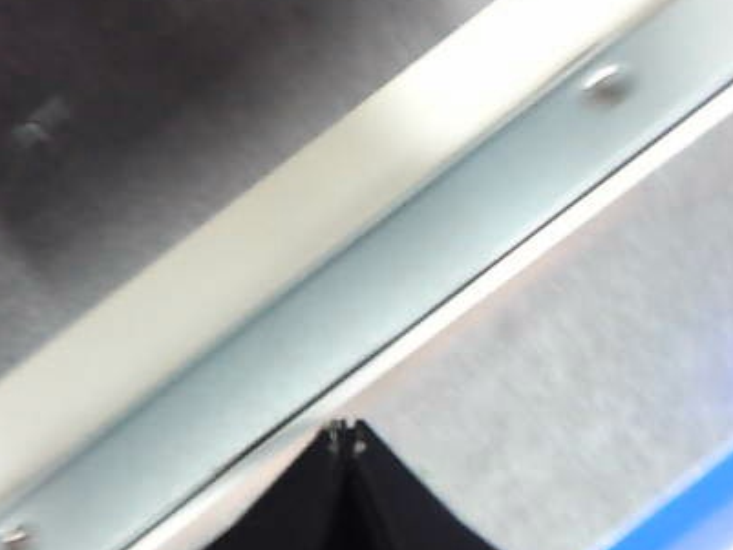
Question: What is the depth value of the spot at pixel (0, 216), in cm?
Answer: ~23.6 cm

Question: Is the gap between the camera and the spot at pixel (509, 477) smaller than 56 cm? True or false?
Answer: true

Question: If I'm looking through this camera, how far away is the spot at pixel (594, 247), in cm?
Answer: ~25.5 cm

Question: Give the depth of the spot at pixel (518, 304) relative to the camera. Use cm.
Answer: ~25.5 cm

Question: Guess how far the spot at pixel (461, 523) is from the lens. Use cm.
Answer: ~9.5 cm

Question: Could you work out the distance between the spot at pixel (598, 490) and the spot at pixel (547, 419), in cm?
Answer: ~3.0 cm

